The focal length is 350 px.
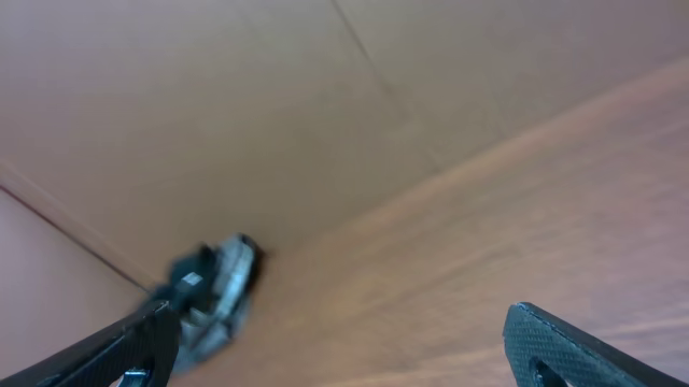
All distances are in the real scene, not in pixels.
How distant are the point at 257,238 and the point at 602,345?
0.771 metres

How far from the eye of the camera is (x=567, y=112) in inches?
20.54

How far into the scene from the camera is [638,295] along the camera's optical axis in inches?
9.91

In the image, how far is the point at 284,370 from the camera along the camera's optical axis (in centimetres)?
43.9

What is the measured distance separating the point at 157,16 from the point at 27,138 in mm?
472

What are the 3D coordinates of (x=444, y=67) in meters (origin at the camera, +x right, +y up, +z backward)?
(0.158, 0.193, -0.537)

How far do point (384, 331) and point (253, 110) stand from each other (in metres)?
0.447

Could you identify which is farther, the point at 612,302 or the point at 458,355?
the point at 458,355

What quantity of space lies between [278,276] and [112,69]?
0.505 metres

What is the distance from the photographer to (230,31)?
57.2 centimetres

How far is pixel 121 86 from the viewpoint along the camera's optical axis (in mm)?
663

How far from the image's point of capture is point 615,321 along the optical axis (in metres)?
0.247

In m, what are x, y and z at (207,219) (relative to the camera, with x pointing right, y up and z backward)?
(-0.308, -0.064, -0.801)

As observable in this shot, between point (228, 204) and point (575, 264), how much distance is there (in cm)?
64.6

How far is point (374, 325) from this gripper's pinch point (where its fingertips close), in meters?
0.335

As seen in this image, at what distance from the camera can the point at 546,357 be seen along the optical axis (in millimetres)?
77

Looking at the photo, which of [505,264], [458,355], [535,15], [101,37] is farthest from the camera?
[101,37]

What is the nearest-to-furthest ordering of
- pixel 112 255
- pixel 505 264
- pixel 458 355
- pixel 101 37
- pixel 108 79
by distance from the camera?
pixel 458 355, pixel 505 264, pixel 101 37, pixel 108 79, pixel 112 255

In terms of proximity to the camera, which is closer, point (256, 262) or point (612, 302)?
point (612, 302)

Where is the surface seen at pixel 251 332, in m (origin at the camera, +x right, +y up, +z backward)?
(-0.149, -0.233, -0.576)

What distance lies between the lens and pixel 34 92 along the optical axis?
2.317ft

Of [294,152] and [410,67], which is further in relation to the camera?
[294,152]

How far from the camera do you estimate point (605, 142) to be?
16.23 inches

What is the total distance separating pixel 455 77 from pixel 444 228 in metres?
0.240

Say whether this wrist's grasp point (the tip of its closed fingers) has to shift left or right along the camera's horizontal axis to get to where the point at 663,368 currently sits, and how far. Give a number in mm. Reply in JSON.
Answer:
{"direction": "right", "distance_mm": 196}

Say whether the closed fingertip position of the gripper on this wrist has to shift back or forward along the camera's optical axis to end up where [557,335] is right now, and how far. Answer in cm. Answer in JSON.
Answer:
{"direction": "back", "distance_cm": 2.2}

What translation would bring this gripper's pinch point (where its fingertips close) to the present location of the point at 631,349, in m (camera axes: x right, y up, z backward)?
(0.191, -0.069, -0.133)
